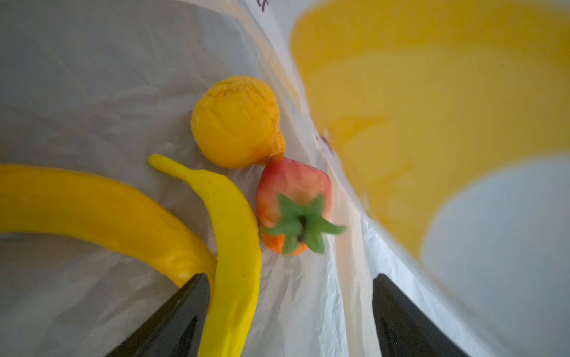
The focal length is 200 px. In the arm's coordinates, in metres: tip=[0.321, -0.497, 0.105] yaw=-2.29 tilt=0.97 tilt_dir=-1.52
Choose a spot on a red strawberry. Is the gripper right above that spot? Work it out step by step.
Red strawberry: at (294, 189)
Spot straight below the gripper: (250, 274)
Error right in the picture ≈ 0.034 m
Error up in the picture ≈ 0.047 m
Picture right, in the arm's axes = (cos(yaw), sin(yaw)) = (cos(-2.29), sin(-2.29)) = (-0.659, -0.752)
Picture up, in the arm's axes = (-sin(yaw), cos(yaw)) = (0.752, -0.659)
Move = error right · picture right + error up · picture up = 0.034 · (-0.659, -0.752) + 0.047 · (0.752, -0.659) = (0.013, -0.057) m
Target = tip + move = (0.321, -0.497) + (0.013, -0.057) = (0.334, -0.554) m
Length of the move = √(0.013² + (-0.057)²) = 0.058 m
Lined up (within 0.02 m)? 0.058 ≥ 0.02, so no
